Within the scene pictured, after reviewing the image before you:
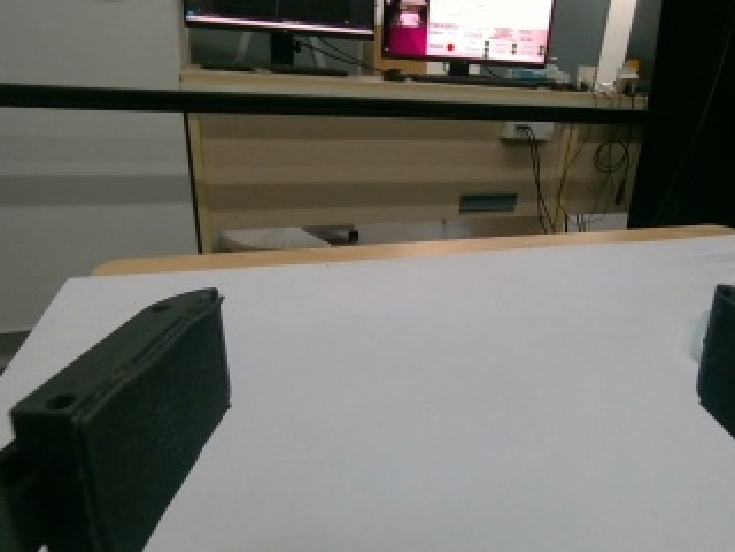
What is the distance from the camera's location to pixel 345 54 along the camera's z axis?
6.789ft

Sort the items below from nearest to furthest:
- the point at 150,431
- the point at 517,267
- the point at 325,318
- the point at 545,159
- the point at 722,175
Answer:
1. the point at 150,431
2. the point at 325,318
3. the point at 517,267
4. the point at 722,175
5. the point at 545,159

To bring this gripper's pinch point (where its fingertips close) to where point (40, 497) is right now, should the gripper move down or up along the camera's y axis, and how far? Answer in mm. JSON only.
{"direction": "down", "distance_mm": 18}

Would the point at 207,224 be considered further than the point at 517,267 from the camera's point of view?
Yes

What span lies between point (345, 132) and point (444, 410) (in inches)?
50.66

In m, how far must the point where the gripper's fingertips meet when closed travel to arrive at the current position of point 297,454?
0.147

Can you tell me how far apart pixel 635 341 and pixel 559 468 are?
0.152 m

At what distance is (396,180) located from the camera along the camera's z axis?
1.549 metres

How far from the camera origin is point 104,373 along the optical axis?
0.219ft

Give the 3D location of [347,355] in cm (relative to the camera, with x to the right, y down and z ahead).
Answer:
(-1.1, 4.9, 30.8)

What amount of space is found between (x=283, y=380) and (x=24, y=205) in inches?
52.01

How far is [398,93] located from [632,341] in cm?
122.3

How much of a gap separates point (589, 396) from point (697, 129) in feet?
4.433

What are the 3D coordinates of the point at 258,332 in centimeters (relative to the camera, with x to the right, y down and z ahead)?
(-7.0, 3.7, 33.3)

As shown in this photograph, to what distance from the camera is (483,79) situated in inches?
69.88

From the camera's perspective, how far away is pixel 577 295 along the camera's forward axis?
39.7 centimetres

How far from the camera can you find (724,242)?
0.548 metres

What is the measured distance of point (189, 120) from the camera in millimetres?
1340

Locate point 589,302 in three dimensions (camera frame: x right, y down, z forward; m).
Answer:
(0.178, 0.021, 0.385)

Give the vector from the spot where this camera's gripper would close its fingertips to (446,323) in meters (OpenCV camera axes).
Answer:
(0.037, 0.026, 0.239)

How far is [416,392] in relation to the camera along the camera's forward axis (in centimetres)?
27.4

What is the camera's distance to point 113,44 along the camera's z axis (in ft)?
3.941

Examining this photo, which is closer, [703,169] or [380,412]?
[380,412]

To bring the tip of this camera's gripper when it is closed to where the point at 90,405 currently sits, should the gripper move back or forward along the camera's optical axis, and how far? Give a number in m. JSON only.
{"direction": "back", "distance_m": 0.051}

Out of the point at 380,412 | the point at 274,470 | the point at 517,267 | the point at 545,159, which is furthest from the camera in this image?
the point at 545,159

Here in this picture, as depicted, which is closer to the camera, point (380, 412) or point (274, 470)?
point (274, 470)

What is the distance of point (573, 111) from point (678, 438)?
3.895 feet
